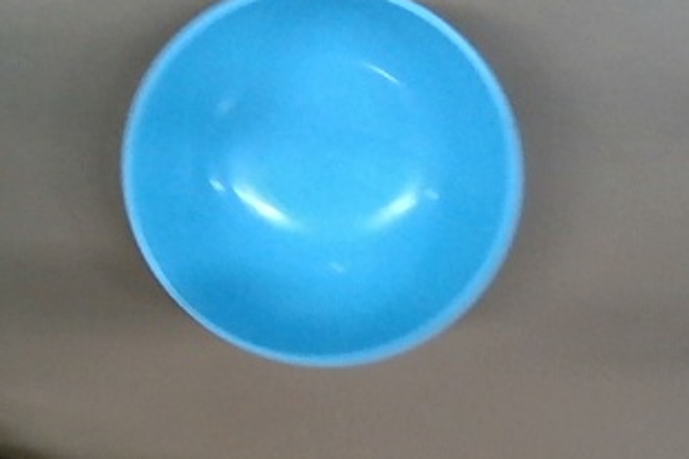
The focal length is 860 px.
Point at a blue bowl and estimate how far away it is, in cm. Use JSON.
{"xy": [321, 168], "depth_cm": 33.3}
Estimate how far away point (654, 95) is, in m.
0.342
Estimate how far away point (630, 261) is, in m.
0.362
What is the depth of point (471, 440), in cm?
38.4
